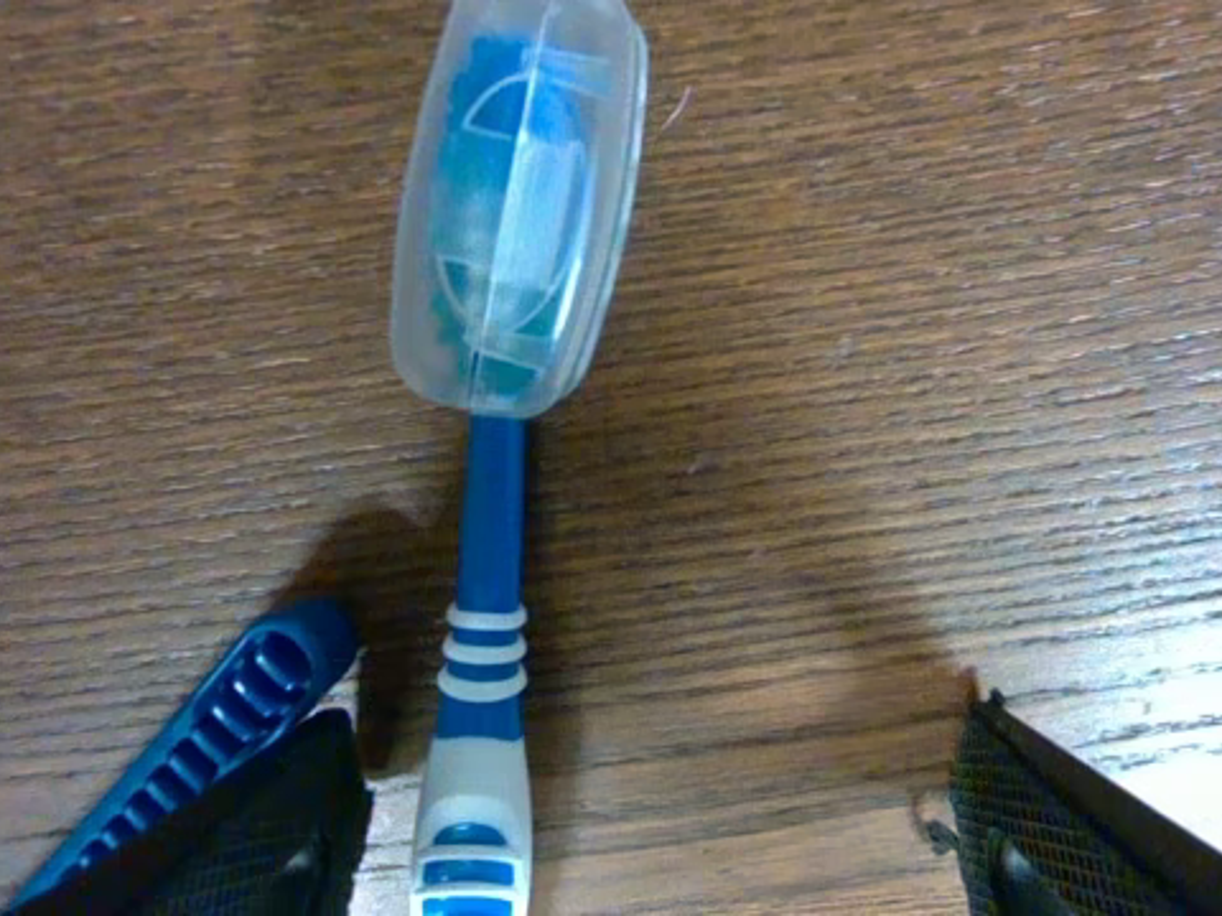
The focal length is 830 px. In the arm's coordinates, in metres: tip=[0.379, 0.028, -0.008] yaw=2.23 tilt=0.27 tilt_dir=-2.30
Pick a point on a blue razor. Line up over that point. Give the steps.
Blue razor: at (192, 749)
Going straight down, the gripper lands at: (656, 736)
Error right in the picture ≈ -0.056 m
Error up in the picture ≈ -0.002 m
Picture right, in the arm's axes = (cos(yaw), sin(yaw)) = (cos(2.23), sin(2.23)) = (-0.612, 0.790)
Picture up, in the arm's axes = (-sin(yaw), cos(yaw)) = (-0.790, -0.612)
Move = error right · picture right + error up · picture up = -0.056 · (-0.612, 0.790) + (-0.002) · (-0.790, -0.612) = (0.036, -0.043) m
New position = tip + move = (0.379, 0.028) + (0.036, -0.043) = (0.415, -0.015) m
Distance to move = √(0.036² + (-0.043)²) = 0.056 m
Lined up already (within 0.02 m)? 0.056 ≥ 0.02, so no
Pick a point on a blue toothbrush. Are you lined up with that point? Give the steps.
Blue toothbrush: at (487, 586)
Going straight down, the gripper lands at: (656, 736)
Error right in the picture ≈ -0.018 m
Error up in the picture ≈ 0.021 m
Picture right, in the arm's axes = (cos(yaw), sin(yaw)) = (cos(2.23), sin(2.23)) = (-0.612, 0.790)
Picture up, in the arm's axes = (-sin(yaw), cos(yaw)) = (-0.790, -0.612)
Move = error right · picture right + error up · picture up = -0.018 · (-0.612, 0.790) + 0.021 · (-0.790, -0.612) = (-0.006, -0.027) m
New position = tip + move = (0.379, 0.028) + (-0.006, -0.027) = (0.373, 0.001) m
Distance to move = √((-0.006)² + (-0.027)²) = 0.028 m
Lined up (within 0.02 m)? 0.028 ≥ 0.02, so no
